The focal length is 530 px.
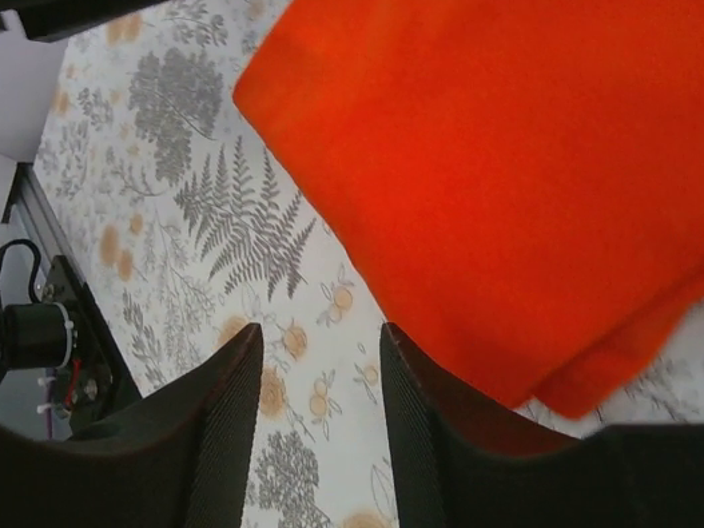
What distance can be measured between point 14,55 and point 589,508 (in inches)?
28.85

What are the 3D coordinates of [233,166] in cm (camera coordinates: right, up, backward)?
(-8.0, 6.6, -35.1)

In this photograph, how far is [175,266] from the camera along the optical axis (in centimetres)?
39.2

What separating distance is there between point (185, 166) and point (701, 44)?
0.328 metres

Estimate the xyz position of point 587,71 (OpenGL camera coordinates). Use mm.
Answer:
(77, 63, -175)

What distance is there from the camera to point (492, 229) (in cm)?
18.5

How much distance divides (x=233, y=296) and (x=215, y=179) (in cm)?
8.4

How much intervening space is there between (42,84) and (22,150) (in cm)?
9.1

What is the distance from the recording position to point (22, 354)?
454 millimetres

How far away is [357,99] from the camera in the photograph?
22.9cm

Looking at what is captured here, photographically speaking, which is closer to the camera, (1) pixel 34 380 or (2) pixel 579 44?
(2) pixel 579 44

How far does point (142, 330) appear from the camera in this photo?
42.1cm

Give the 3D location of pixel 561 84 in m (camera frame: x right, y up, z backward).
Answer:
(0.070, 0.060, -0.179)

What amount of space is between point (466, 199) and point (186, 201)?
257mm

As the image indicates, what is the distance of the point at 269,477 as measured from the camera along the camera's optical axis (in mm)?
307

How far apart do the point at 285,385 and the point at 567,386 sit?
16.6 cm

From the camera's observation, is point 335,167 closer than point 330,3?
Yes

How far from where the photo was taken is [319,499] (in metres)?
0.280

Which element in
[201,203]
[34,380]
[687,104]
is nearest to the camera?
[687,104]

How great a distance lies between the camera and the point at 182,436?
0.070 m

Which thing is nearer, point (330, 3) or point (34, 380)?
point (330, 3)

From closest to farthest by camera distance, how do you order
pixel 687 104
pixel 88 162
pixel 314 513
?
pixel 687 104, pixel 314 513, pixel 88 162

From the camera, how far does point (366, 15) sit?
9.33 inches
